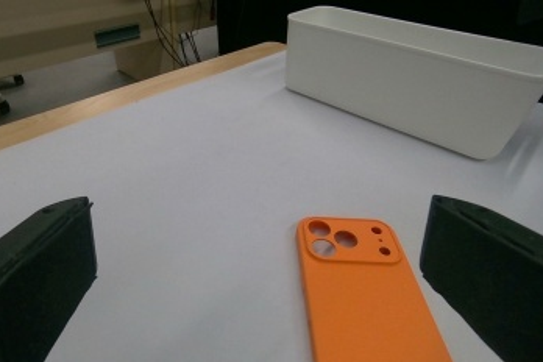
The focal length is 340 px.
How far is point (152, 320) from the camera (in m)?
0.213
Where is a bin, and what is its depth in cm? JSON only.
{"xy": [414, 74], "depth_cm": 34.6}
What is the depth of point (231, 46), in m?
1.451
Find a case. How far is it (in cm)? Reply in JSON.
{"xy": [367, 294], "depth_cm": 21.6}
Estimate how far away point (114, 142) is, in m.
0.369
